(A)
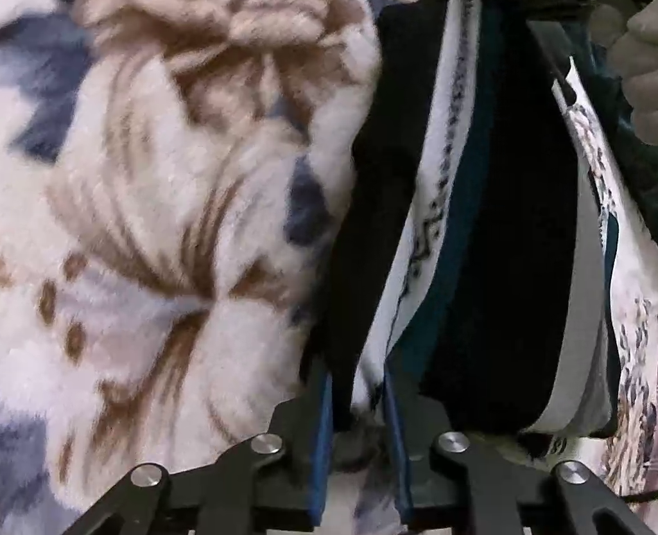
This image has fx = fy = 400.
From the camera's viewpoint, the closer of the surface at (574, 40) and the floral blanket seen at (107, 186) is the floral blanket seen at (107, 186).
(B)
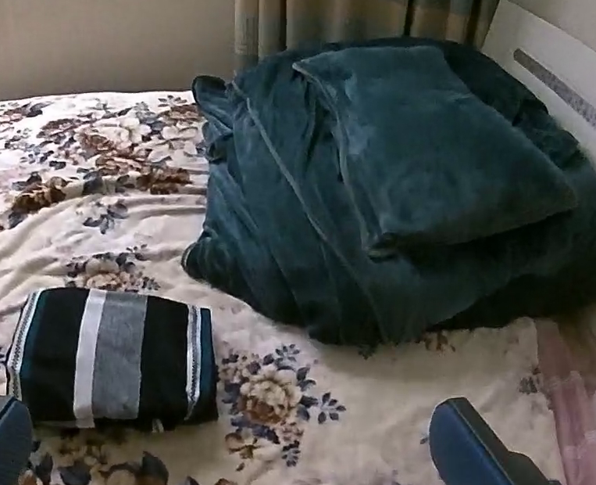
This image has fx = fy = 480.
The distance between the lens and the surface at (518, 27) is 1.257 m.
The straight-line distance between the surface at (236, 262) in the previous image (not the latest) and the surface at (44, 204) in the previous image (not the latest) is 0.065 m.
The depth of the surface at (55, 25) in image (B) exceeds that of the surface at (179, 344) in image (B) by 0.732 m.
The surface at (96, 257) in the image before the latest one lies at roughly 0.101 m from the camera.
